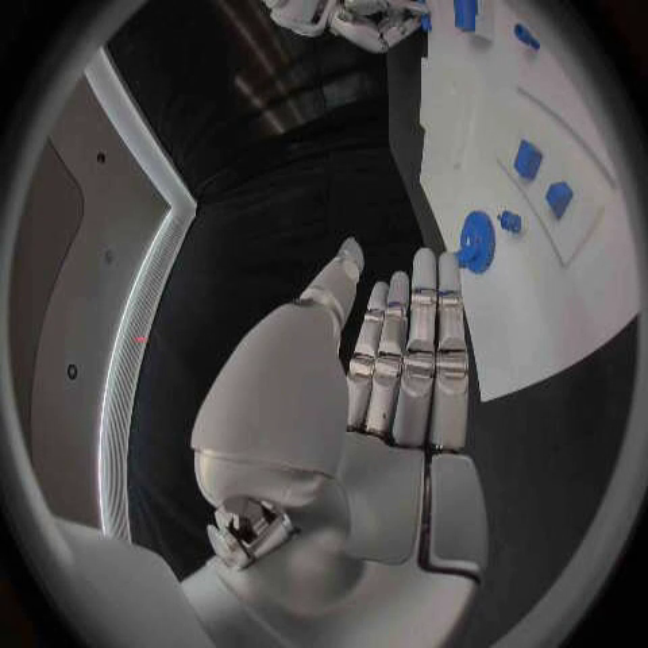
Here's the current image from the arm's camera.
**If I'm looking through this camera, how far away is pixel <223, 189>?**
Pixel <223, 189> appears at a camera distance of 145.7 centimeters.

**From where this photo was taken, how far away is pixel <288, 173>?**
In camera coordinates, pixel <288, 173> has a depth of 122.8 centimeters.

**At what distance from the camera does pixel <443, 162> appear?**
Relative to the camera, pixel <443, 162> sits at a depth of 21.7 centimeters.

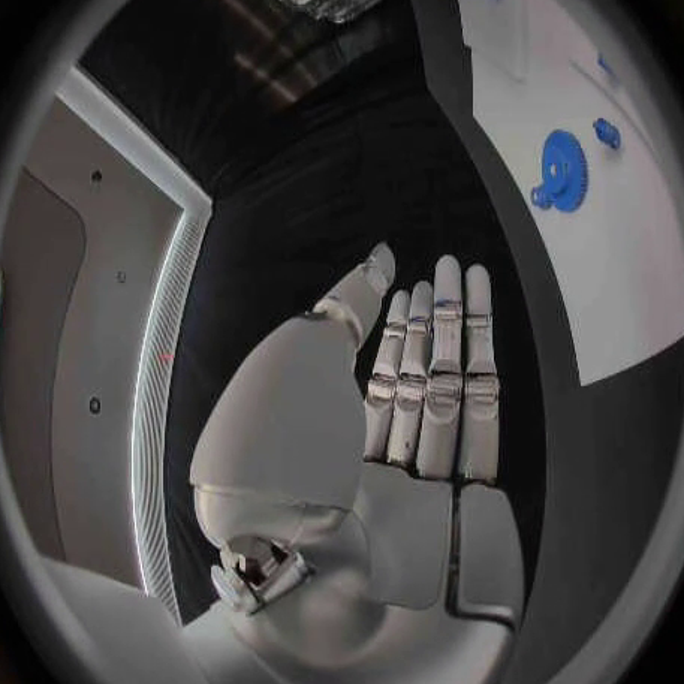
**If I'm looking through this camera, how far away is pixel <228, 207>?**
Pixel <228, 207> appears at a camera distance of 136.8 centimeters.

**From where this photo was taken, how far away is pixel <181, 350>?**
In camera coordinates, pixel <181, 350> has a depth of 118.2 centimeters.

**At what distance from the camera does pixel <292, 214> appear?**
Relative to the camera, pixel <292, 214> sits at a depth of 98.3 centimeters.

